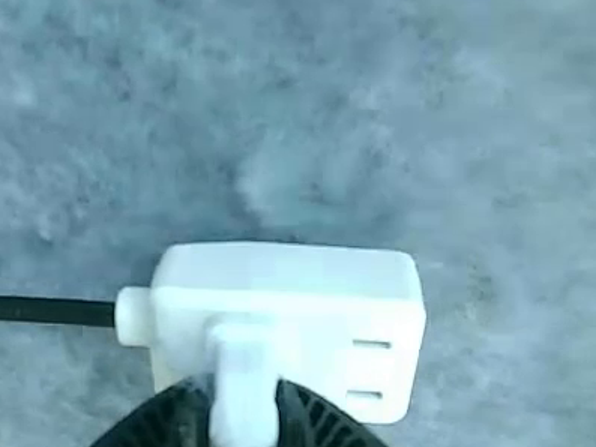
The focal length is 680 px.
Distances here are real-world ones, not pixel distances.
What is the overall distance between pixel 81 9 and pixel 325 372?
85 millimetres

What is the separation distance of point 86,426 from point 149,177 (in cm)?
6.5

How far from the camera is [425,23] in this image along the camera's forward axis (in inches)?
4.95

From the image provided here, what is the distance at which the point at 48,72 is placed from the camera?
13.2cm

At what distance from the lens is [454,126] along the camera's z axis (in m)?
0.133

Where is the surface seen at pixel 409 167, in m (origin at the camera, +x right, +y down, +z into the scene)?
(0.022, -0.011, 0.136)

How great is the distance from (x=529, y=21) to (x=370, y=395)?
0.264 ft

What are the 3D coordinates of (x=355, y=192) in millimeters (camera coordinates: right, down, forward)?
(12, -6, 139)

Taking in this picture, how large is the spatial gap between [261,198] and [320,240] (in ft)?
0.051

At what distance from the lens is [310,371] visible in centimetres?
14.3

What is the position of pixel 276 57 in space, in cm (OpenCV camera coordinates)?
(-0.4, -3.1, 13.0)

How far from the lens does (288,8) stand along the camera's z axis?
0.126 meters

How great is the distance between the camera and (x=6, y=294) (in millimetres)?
147

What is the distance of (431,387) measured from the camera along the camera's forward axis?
155mm

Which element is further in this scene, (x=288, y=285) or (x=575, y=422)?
(x=575, y=422)

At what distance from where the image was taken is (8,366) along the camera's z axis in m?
0.151

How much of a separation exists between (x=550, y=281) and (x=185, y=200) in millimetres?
79

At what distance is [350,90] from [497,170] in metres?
0.033

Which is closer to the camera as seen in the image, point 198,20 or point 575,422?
point 198,20

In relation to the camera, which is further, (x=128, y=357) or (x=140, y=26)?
(x=128, y=357)

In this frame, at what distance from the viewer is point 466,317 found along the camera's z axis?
0.486 ft
